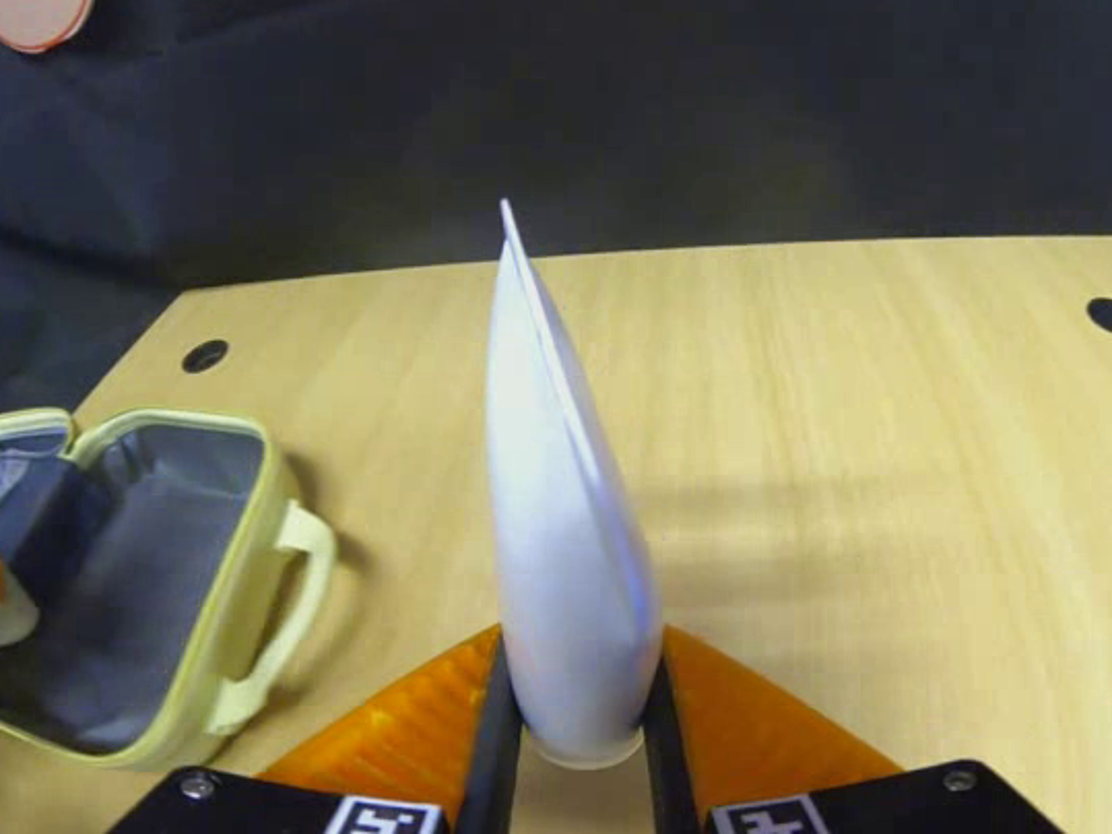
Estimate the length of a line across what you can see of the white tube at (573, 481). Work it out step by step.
Real size ≈ 2.2 cm
Edge pixels: (489, 492), (620, 476)
Size in pixels = √((620 - 489)² + (492 - 476)²) = 132 px
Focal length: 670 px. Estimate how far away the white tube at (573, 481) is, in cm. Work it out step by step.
Depth = focal length · real size / size in pixels = 670 · 2.2 / 132 = 11.2 cm
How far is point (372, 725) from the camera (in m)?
0.10
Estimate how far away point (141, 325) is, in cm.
70.4
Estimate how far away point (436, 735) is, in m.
0.09
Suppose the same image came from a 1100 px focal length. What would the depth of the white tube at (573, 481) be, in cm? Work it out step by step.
Depth = focal length · real size / size in pixels = 1100 · 2.2 / 132 = 18.3 cm
